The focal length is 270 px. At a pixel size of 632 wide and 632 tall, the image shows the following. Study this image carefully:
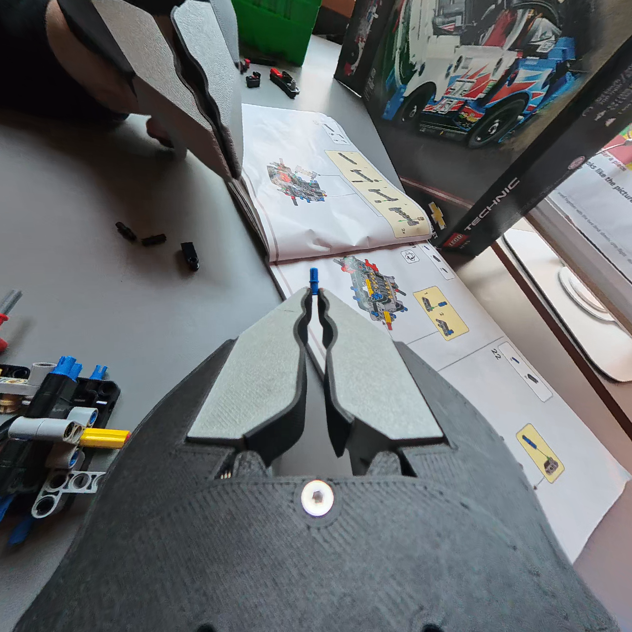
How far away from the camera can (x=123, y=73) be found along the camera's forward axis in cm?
13.8

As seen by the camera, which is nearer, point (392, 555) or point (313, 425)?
point (392, 555)

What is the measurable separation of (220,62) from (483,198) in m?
0.233

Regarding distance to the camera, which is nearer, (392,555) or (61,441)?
(392,555)

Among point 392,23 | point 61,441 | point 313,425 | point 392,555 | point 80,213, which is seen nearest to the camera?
point 392,555

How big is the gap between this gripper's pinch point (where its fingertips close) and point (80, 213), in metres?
0.182

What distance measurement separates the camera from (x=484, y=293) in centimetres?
28.7

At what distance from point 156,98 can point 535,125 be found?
265 millimetres

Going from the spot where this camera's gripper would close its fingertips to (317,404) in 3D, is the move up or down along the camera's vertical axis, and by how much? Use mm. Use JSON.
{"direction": "down", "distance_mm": 70}

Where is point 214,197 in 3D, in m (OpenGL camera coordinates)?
(-0.091, 0.107, -0.239)

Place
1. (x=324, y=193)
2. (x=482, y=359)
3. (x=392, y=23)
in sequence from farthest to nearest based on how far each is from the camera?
(x=392, y=23)
(x=324, y=193)
(x=482, y=359)

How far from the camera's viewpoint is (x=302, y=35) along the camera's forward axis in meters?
0.433

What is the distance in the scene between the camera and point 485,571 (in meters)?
0.041

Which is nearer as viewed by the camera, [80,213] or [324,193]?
[80,213]

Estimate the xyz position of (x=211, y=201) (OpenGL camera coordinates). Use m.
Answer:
(-0.093, 0.101, -0.235)

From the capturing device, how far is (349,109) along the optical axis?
43.7 centimetres

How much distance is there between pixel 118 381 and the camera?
0.144m

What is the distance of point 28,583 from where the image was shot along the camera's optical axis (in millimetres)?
101

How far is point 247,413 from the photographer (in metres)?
0.070

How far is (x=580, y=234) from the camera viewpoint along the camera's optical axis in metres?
0.245

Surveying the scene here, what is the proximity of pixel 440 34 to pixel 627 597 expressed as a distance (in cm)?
52.3

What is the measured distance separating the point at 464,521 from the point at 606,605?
230 mm

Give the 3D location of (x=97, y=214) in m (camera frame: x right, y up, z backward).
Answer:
(-0.159, 0.074, -0.194)

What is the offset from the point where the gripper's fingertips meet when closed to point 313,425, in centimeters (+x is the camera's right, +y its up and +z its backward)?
(-0.1, -8.1, -0.9)

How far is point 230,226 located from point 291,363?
0.590 ft

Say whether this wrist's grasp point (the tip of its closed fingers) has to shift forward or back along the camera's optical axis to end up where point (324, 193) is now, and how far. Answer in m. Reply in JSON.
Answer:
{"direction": "forward", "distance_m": 0.128}

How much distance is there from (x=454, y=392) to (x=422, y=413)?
0.014 metres
